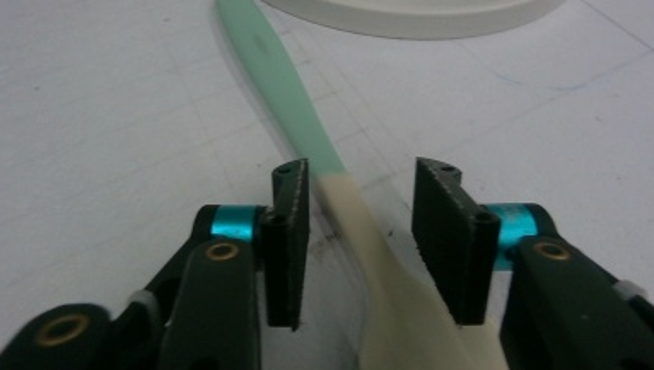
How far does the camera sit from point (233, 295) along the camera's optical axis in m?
0.057

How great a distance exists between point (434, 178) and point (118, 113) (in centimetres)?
10.6

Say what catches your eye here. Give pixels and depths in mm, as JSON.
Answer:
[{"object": "spoon", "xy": [296, 82], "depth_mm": 134}]

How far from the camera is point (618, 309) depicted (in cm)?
5.3

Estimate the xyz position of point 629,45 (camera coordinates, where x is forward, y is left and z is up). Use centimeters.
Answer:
(15.6, -12.8, 5.9)

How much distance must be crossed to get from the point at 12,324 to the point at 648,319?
133 mm

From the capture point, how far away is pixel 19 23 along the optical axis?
14.7 cm

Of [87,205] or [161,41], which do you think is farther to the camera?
[161,41]

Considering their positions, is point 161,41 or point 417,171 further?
point 161,41

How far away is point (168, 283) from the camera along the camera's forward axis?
0.068 m

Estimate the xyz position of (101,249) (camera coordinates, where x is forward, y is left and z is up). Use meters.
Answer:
(0.101, 0.062, -0.018)

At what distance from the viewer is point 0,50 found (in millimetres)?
140

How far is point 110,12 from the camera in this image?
0.152 meters

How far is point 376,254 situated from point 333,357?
0.029 m

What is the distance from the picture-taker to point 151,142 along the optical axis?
0.388ft

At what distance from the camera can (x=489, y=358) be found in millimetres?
84

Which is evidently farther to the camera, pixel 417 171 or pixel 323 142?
pixel 323 142

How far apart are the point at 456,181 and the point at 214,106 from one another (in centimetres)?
8.5
